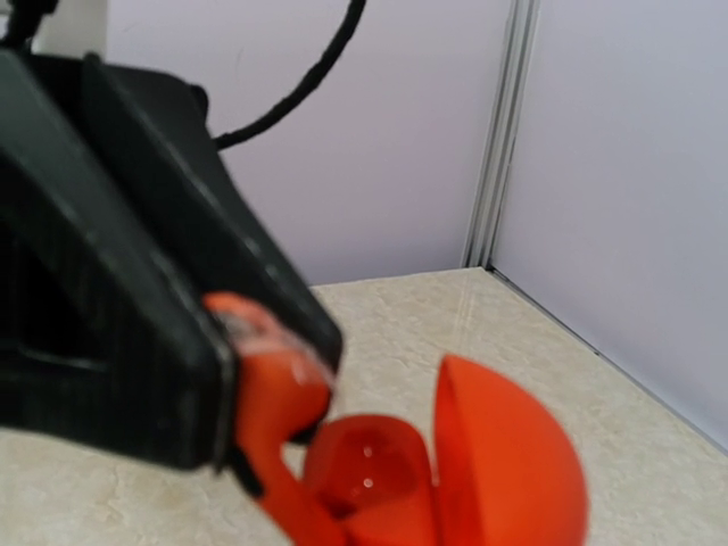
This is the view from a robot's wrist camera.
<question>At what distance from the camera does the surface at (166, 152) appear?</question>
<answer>0.086 m</answer>
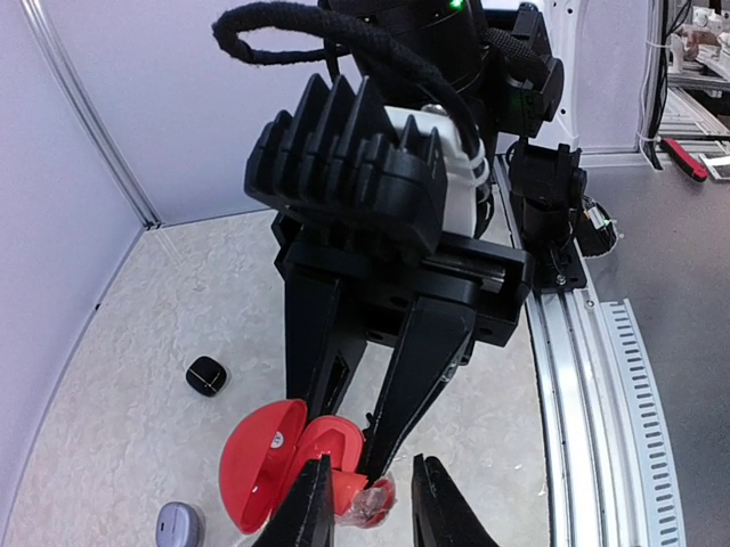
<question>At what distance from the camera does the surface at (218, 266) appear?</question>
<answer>0.622 m</answer>
